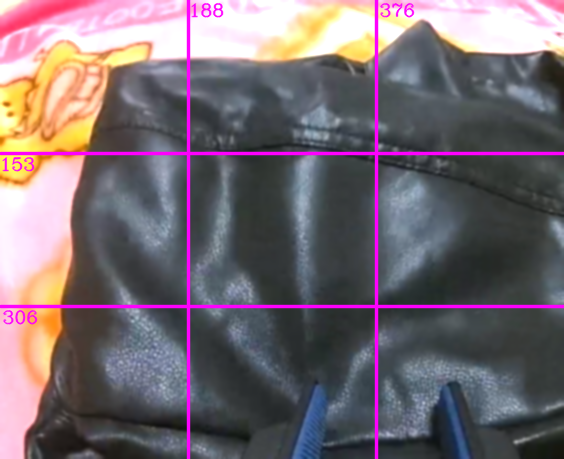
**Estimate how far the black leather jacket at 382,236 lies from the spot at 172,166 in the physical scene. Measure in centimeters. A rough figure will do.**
8 cm

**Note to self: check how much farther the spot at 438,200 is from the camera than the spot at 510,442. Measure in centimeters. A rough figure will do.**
7 cm

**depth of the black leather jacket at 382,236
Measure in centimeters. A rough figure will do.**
14 cm

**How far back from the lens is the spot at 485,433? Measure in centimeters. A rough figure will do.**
8 cm

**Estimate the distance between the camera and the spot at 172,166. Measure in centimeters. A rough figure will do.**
15 cm

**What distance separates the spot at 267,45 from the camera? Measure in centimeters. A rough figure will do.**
32 cm

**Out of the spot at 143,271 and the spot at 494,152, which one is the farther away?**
the spot at 494,152

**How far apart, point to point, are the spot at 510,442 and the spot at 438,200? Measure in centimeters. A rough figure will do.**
9 cm

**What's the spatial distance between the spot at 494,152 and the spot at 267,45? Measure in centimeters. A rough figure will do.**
22 cm

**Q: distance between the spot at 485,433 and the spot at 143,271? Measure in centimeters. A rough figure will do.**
11 cm

